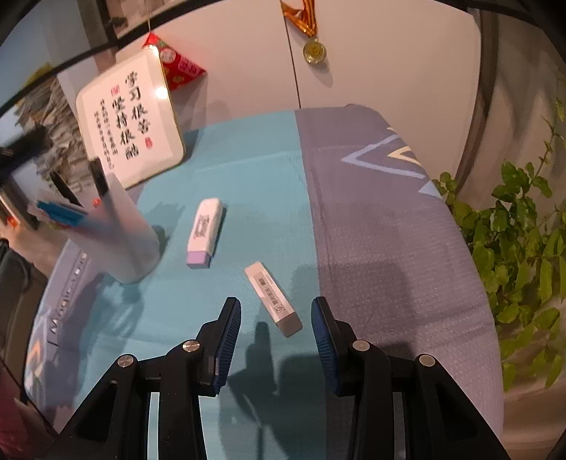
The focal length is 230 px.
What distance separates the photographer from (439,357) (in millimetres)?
112

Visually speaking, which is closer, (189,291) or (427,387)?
(427,387)

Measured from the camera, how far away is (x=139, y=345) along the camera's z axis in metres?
0.15

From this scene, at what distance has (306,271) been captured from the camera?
18.0 centimetres

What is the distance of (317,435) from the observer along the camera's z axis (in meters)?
0.10

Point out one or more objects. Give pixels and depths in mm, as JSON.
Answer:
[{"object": "framed sign", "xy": [130, 118], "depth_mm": 286}, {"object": "table", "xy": [264, 154], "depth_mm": 306}, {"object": "grey eraser", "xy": [273, 298], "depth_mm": 158}, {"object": "medal", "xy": [315, 51], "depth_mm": 414}, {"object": "pen cup", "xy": [132, 247], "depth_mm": 176}]

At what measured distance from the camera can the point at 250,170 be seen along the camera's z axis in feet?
0.94

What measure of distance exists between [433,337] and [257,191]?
0.23 m

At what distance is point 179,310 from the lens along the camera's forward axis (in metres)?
0.17

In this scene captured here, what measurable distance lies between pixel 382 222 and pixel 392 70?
0.50 meters

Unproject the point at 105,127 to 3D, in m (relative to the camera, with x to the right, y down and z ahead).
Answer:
(-0.308, -0.188, 0.279)

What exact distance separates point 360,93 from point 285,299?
0.57 metres

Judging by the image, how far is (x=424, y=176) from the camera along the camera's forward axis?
232mm

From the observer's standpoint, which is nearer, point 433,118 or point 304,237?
point 304,237

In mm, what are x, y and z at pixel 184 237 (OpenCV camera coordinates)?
(-105, 7, 227)

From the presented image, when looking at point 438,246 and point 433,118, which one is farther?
point 433,118

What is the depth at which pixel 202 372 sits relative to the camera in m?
0.06

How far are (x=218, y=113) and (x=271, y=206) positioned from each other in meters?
0.50
